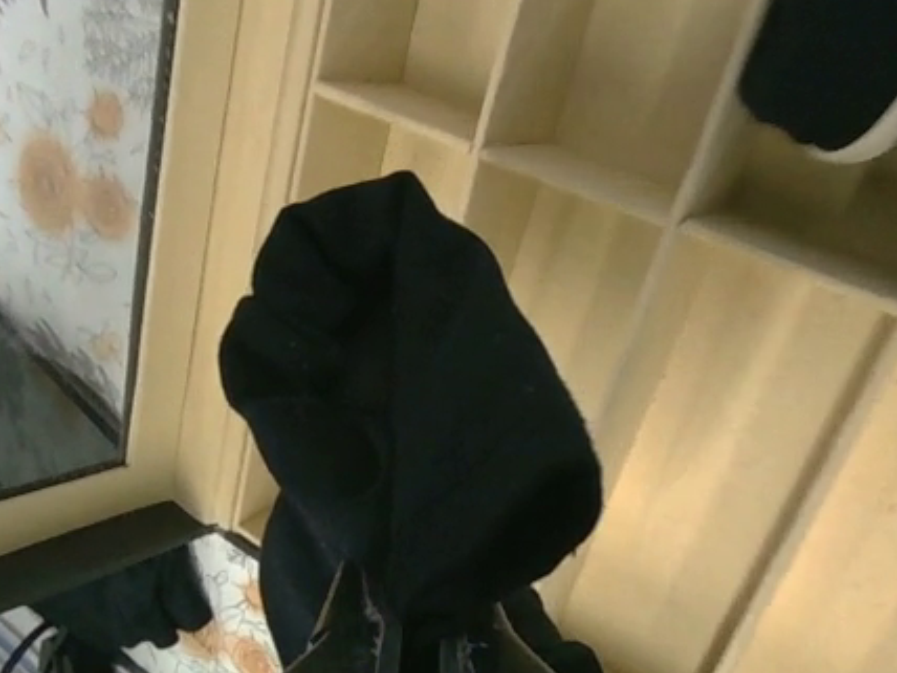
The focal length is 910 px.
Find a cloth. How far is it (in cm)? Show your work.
Pixel: (397, 395)
Edge pixels: (254, 434), (558, 376)
Apparent size = sqrt((558 - 254)^2 + (434 - 376)^2) = 309 px
Physical size: about 4.3 cm
Depth = focal length * physical size / apparent size = 910 * 4.3 / 309 = 12.7 cm
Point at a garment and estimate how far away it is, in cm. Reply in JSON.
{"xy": [860, 45], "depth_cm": 17.9}
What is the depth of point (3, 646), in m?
0.568
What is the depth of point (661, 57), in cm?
25.4
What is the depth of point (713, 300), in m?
0.268
